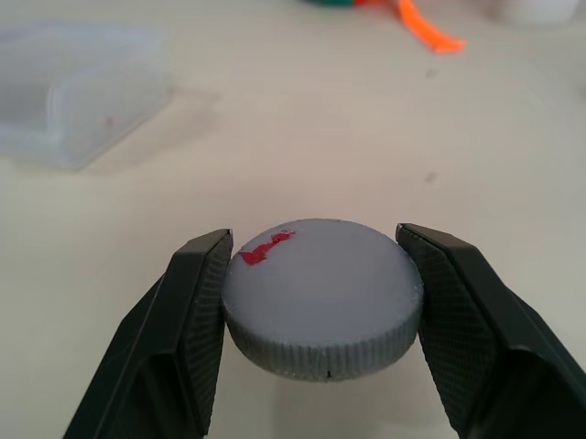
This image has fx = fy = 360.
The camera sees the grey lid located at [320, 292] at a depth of 3.1 in.
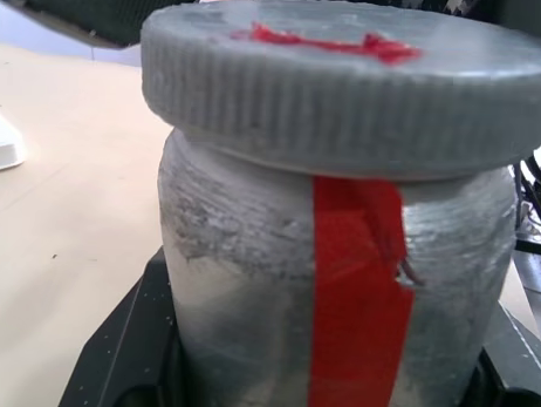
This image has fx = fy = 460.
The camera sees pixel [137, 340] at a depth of 2.5 in.
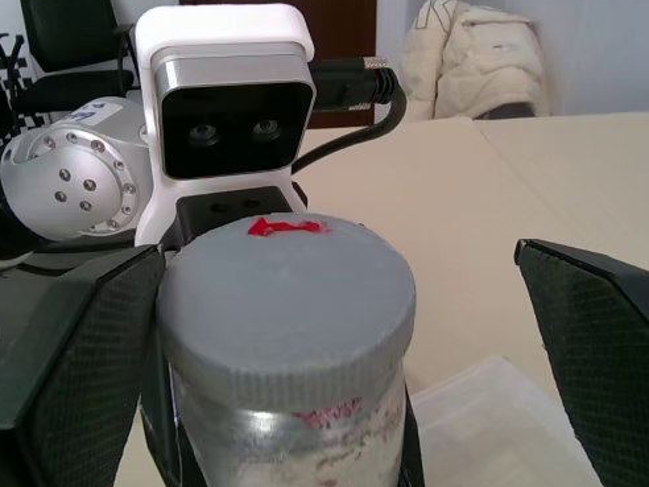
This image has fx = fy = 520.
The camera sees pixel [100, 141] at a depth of 8.7 in.
